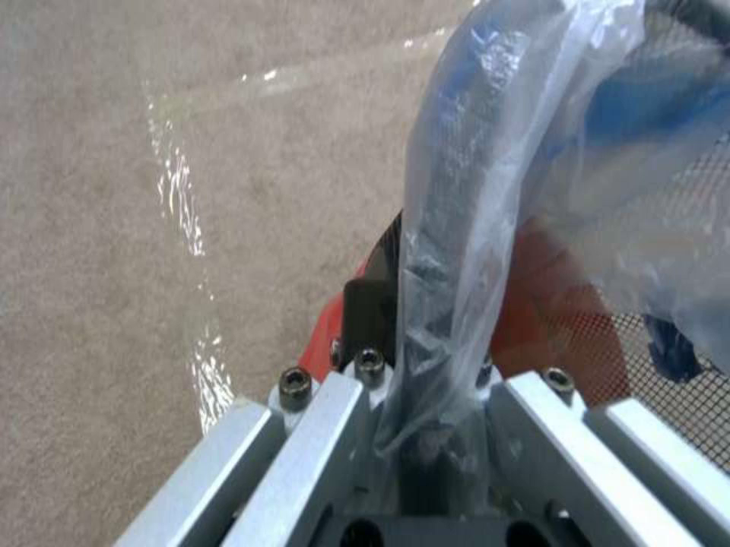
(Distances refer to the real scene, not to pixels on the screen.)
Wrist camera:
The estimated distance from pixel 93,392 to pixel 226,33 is 0.465 meters.
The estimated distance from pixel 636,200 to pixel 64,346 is 0.511 meters.
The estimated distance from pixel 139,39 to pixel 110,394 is 0.441 meters.
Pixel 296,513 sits 0.060 meters from the camera.
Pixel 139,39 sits 0.594 meters from the camera.
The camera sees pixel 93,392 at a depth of 0.390 meters.
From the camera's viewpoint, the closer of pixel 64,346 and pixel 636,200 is pixel 636,200.
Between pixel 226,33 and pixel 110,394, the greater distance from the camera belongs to pixel 226,33.
